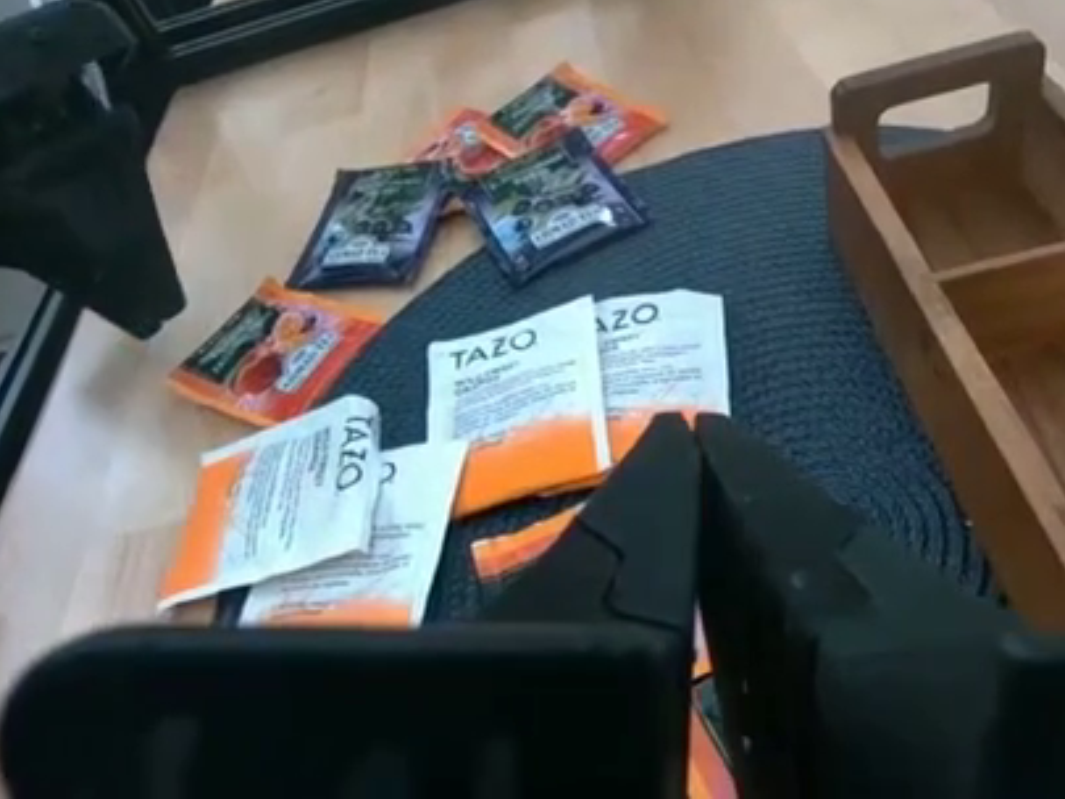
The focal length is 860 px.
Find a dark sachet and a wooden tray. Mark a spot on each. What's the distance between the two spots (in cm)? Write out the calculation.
Dark sachet: pixel (550, 203), depth ≈ 37.4 cm
Wooden tray: pixel (995, 219), depth ≈ 30.7 cm
Difference in the image plane ≈ 16.6 cm
Depth difference = 37.4 - 30.7 = 6.7 cm
Distance = √(difference in the image plane² + depth difference²) = √(16.6² + 6.7²) = 17.9 cm
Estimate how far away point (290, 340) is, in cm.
35.7
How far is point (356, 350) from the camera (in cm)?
34.4
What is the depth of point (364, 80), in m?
0.524
